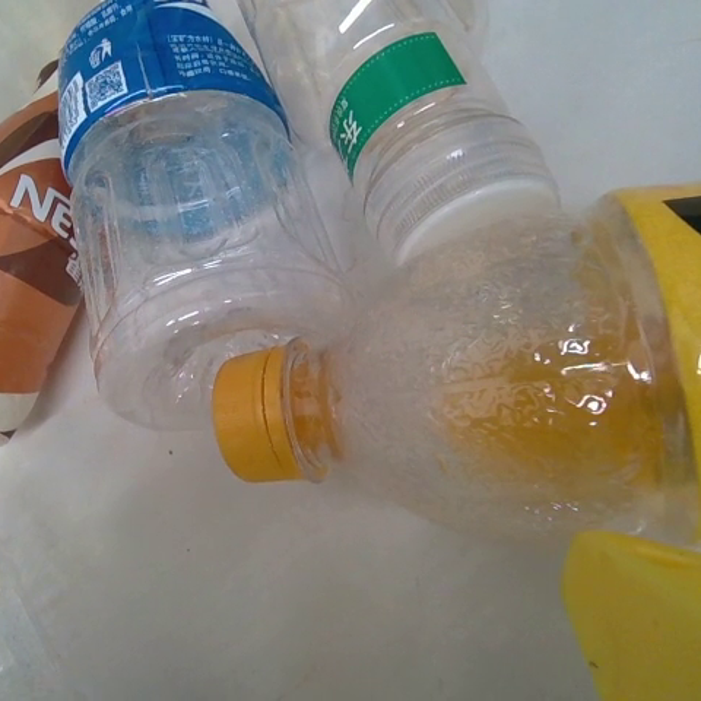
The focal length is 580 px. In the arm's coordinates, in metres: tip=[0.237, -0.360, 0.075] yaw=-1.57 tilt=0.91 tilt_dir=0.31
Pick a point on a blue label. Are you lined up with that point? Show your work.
Blue label: pixel (135, 50)
Where the gripper would land if it went straight down: (360, 574)
Error right in the picture ≈ -0.037 m
Error up in the picture ≈ 0.129 m
Picture right, in the arm's axes = (cos(yaw), sin(yaw)) = (cos(-1.57), sin(-1.57)) = (0.001, -1.000)
Picture up, in the arm's axes = (-sin(yaw), cos(yaw)) = (1.000, 0.001)
Move = error right × picture right + error up × picture up = -0.037 × (0.001, -1.000) + 0.129 × (1.000, 0.001) = (0.129, 0.037) m
New position = tip + move = (0.237, -0.360) + (0.129, 0.037) = (0.366, -0.323) m
Length of the move = √(0.129² + 0.037²) = 0.134 m
Lined up (within 0.02 m)? 0.134 ≥ 0.02, so no
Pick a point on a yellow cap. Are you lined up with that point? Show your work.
Yellow cap: pixel (254, 438)
Where the gripper would land if it went straight down: (360, 574)
Error right in the picture ≈ -0.010 m
Error up in the picture ≈ 0.024 m
Picture right, in the arm's axes = (cos(yaw), sin(yaw)) = (cos(-1.57), sin(-1.57)) = (0.001, -1.000)
Picture up, in the arm's axes = (-sin(yaw), cos(yaw)) = (1.000, 0.001)
Move = error right × picture right + error up × picture up = -0.010 × (0.001, -1.000) + 0.024 × (1.000, 0.001) = (0.024, 0.010) m
New position = tip + move = (0.237, -0.360) + (0.024, 0.010) = (0.261, -0.350) m
Length of the move = √(0.024² + 0.010²) = 0.026 m
Lined up (within 0.02 m)? 0.026 ≥ 0.02, so no
